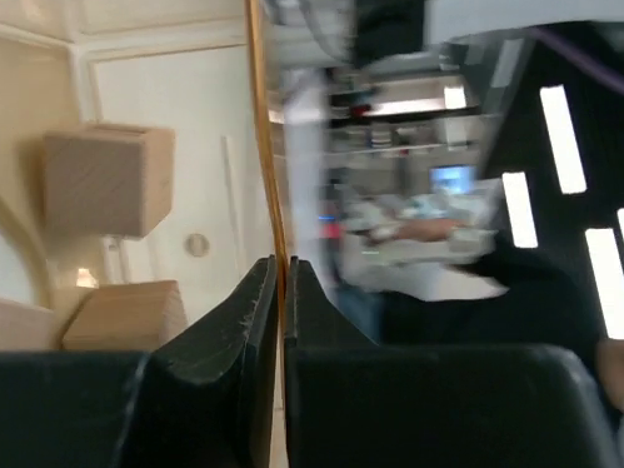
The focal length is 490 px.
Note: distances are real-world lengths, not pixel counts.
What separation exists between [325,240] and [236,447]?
95.4 cm

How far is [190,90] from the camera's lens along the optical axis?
166mm

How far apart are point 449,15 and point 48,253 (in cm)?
42.7

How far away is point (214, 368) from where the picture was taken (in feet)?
0.229

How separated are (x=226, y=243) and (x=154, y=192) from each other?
0.033m

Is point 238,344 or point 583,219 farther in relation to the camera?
point 583,219

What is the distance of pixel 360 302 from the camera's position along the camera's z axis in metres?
1.228

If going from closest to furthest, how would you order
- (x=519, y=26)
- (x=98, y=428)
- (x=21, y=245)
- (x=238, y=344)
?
(x=98, y=428)
(x=238, y=344)
(x=21, y=245)
(x=519, y=26)

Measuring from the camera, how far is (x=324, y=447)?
32mm

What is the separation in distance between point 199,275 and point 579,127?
3.584 m

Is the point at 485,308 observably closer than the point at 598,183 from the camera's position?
Yes

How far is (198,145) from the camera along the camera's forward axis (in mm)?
171

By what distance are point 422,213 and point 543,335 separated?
1.152ft

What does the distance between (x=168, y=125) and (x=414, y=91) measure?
11.510ft

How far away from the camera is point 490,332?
42.16 inches

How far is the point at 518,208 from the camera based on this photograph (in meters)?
3.268

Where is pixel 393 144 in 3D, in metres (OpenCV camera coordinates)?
(0.576, -0.637, 3.468)

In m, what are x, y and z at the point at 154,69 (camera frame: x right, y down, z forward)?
(-0.054, -0.057, 0.165)

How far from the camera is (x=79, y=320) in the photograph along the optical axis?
16.2 cm

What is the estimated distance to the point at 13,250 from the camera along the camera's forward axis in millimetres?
143

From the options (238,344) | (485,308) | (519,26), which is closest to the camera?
(238,344)

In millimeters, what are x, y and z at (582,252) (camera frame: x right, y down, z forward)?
(1724, 114, 3148)

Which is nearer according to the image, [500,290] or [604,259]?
[500,290]
